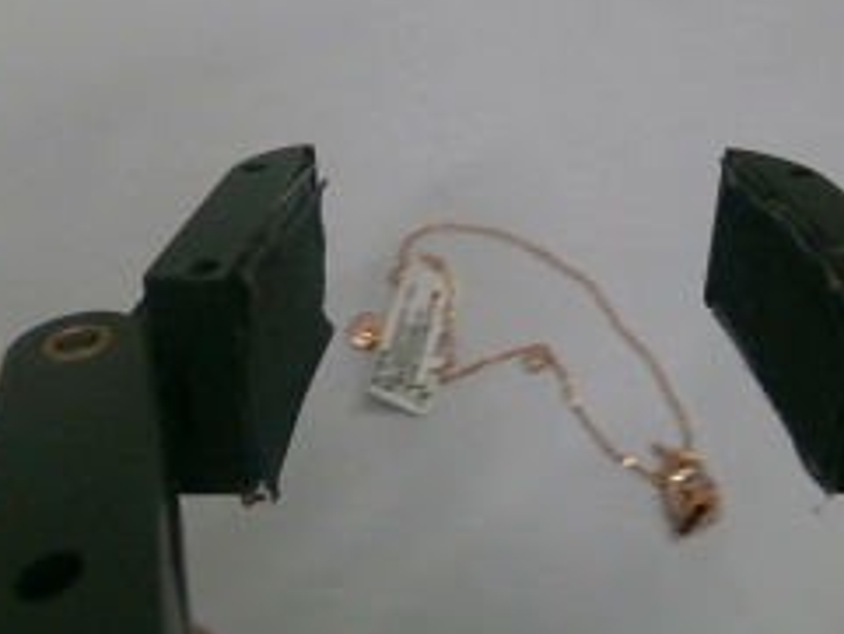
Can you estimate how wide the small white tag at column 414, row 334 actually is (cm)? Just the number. 1.2
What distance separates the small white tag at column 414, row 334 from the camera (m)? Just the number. 0.154
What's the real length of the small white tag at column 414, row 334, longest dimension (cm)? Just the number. 3.0
